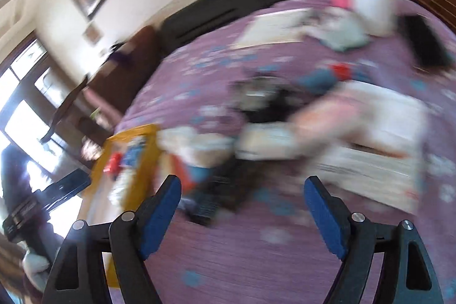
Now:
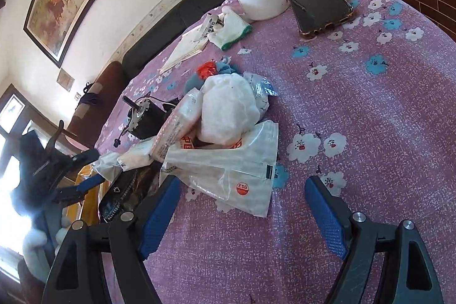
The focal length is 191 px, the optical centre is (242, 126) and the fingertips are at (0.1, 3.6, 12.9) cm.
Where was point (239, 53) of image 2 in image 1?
[365, 63]
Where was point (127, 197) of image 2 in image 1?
[234, 189]
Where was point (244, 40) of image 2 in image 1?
[363, 51]
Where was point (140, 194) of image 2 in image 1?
[246, 187]
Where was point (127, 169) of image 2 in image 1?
[258, 158]
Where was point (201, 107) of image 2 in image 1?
[370, 112]
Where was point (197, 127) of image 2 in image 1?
[358, 130]
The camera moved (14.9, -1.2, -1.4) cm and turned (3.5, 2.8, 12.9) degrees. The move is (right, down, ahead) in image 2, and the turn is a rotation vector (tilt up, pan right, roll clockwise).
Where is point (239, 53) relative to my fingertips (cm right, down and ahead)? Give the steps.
In image 1: (365, 63)
Lens distortion: too large to triangulate
Depth ≈ 25.6 cm
Right of the camera ≈ -0.4 cm
Down from the camera ≈ -10.3 cm
From the fingertips = (right, down, depth) - fingertips = (-0.4, -10.3, 25.6) - (0.1, 3.6, 12.9) = (-0.5, -13.9, 12.7) cm
Would closing now pinch that exact spot? no
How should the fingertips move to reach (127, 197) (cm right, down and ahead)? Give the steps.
In image 1: (234, 189)
Lens distortion: too large to triangulate
Depth ≈ 20.7 cm
Right of the camera ≈ -15.2 cm
Down from the camera ≈ 9.6 cm
From the fingertips = (right, down, depth) - fingertips = (-15.2, 9.6, 20.7) - (0.1, 3.6, 12.9) = (-15.3, 6.0, 7.8) cm
Would closing now pinch that exact spot? no
